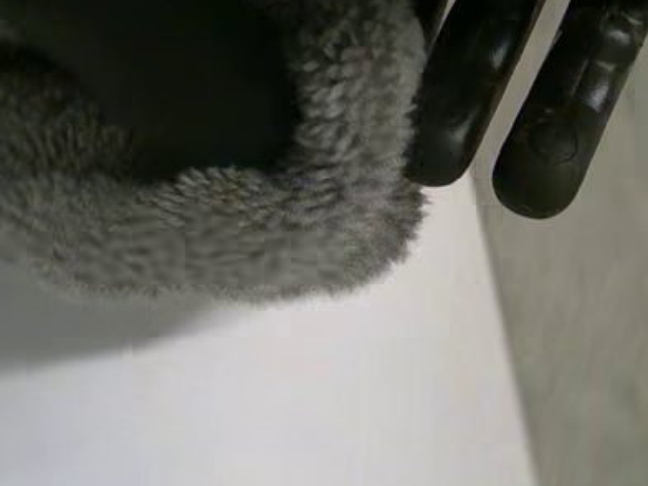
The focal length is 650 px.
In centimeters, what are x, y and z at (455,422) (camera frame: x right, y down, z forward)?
(11.6, 15.7, 58.0)

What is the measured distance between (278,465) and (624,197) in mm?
405

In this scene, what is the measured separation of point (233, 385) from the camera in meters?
0.403

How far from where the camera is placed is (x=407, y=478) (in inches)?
20.48

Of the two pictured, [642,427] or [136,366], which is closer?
[136,366]

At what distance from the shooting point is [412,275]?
0.562m

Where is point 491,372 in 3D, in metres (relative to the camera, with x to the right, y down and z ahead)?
(0.162, 0.125, 0.635)

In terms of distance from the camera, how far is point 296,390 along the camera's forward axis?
442 millimetres

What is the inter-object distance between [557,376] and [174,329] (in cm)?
42.6

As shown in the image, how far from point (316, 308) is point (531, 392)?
1.017 ft

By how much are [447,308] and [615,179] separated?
0.204 meters

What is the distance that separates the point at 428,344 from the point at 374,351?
7.7cm

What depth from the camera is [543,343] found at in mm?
654

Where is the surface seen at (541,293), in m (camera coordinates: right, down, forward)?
(0.218, 0.050, 0.651)

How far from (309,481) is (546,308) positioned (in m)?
0.324

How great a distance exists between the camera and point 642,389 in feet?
1.998

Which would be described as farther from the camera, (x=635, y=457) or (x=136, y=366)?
(x=635, y=457)

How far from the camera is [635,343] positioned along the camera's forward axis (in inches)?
23.95

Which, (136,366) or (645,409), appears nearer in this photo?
(136,366)

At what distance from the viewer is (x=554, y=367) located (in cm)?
65.0

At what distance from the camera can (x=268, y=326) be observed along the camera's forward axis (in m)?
0.432
